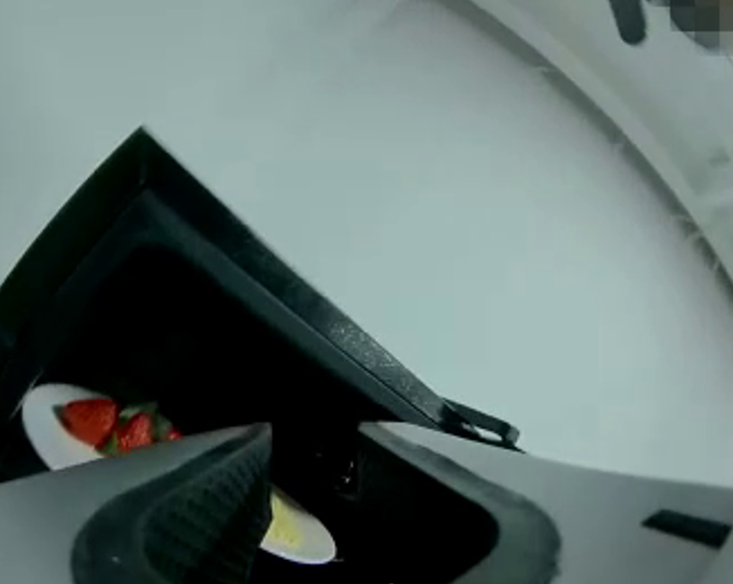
The point at <376, 225> is how far from the point at <401, 219> in cm? Roughly is fine.
Approximately 9 cm.
In this picture, how far from the camera is the point at <376, 225> in cm? Roughly is fine.
Approximately 105 cm.
What distance is the point at <511, 214> from the camera at in cm? Roughly is fine.
Approximately 123 cm.
